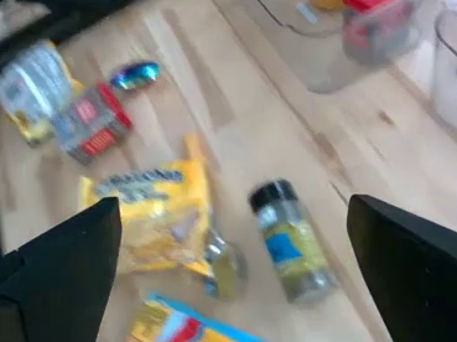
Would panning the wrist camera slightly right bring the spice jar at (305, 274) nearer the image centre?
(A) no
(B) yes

B

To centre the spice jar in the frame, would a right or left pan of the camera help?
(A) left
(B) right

B

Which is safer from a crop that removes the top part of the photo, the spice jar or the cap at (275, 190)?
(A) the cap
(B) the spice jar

B

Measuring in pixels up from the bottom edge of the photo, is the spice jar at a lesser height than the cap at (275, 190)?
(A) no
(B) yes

B

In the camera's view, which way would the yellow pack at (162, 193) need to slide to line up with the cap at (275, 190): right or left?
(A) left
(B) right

B

